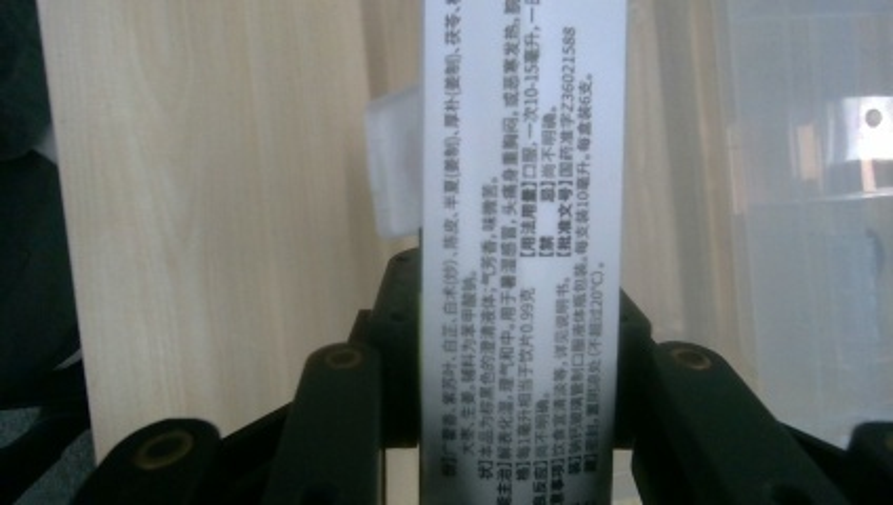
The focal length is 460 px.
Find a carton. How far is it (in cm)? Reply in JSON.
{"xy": [521, 211], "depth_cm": 7.1}
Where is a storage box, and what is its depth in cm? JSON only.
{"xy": [801, 211], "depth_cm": 33.5}
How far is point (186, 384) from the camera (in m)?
0.277
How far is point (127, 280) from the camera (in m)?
0.268
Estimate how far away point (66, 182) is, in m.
0.260
